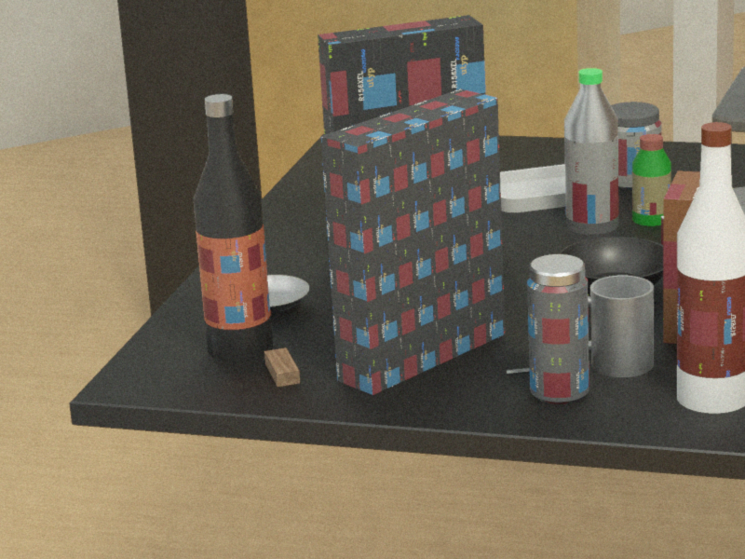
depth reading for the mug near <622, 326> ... 2.10 metres
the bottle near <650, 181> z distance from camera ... 2.52 metres
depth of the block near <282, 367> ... 2.16 metres
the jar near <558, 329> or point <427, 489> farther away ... Point <427, 489>
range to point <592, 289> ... 2.12 metres
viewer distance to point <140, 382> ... 2.18 metres
